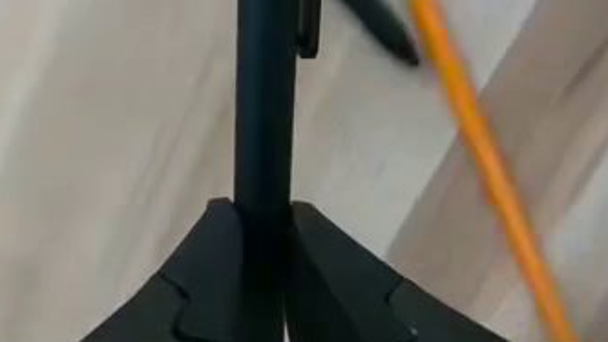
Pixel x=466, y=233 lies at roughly 21.1 centimetres from the camera.
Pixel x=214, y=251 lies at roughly 8.2 centimetres from the camera.
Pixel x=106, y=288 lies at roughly 21.5 centimetres from the camera.
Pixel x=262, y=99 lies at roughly 9.4 centimetres from the camera.
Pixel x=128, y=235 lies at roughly 21.0 centimetres from the camera.
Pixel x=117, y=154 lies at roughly 20.2 centimetres from the camera.
